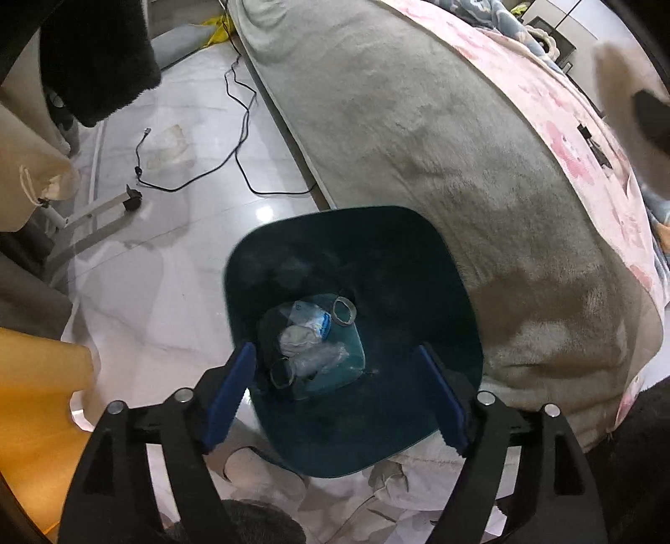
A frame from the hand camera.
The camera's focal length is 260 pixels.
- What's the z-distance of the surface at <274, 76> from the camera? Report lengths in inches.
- The depth is 18.3 in.
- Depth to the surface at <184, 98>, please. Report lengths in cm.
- Approximately 56.9 cm.
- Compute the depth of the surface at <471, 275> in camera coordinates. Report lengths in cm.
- Somewhere near 22.6 cm.
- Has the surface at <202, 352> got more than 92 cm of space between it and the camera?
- no
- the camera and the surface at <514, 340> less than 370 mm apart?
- yes
